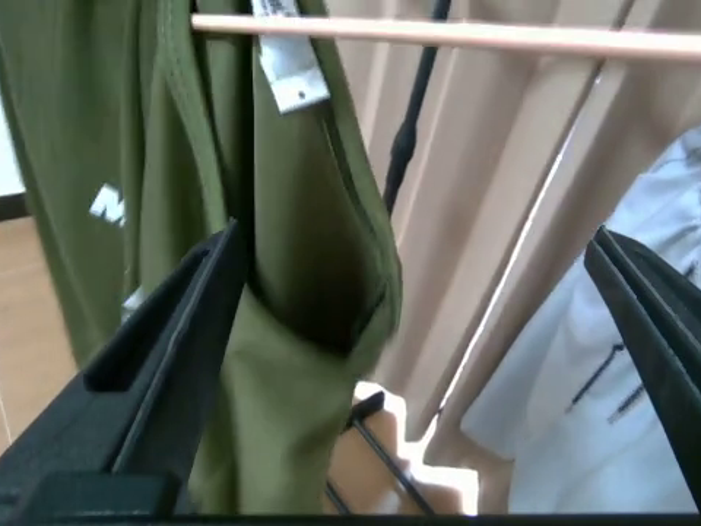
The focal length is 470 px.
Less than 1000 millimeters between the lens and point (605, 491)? yes
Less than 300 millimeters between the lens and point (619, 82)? no
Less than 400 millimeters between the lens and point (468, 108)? no
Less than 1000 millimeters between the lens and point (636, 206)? yes
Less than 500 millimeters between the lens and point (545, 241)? no
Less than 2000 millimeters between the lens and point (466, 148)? yes
